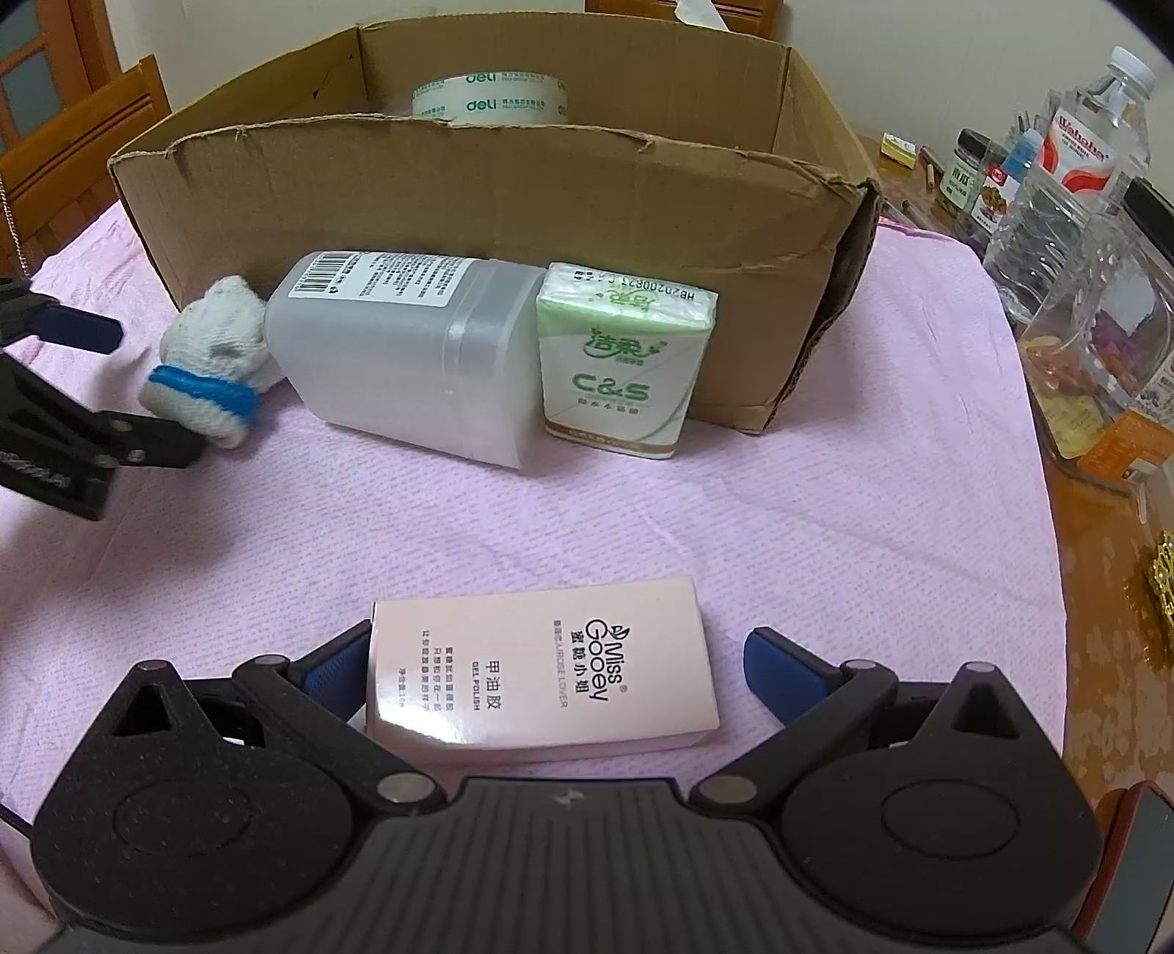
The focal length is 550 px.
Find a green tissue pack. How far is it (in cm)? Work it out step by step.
Location: (624, 352)
Endpoints: (538, 346), (697, 377)
Size in the image = sqrt((697 - 538)^2 + (377 - 346)^2) = 162 px
Actual size: about 4.4 cm
Distance = focal length * actual size / size in the image = 550 * 4.4 / 162 = 14.9 cm
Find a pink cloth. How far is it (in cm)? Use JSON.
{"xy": [843, 478], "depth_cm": 18.1}
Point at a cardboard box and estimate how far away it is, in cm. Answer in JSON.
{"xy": [456, 205], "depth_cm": 13.3}
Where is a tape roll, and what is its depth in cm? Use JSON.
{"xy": [487, 96], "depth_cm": 19.9}
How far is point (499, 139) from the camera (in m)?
0.113
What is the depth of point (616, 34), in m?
0.228
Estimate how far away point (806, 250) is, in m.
0.121
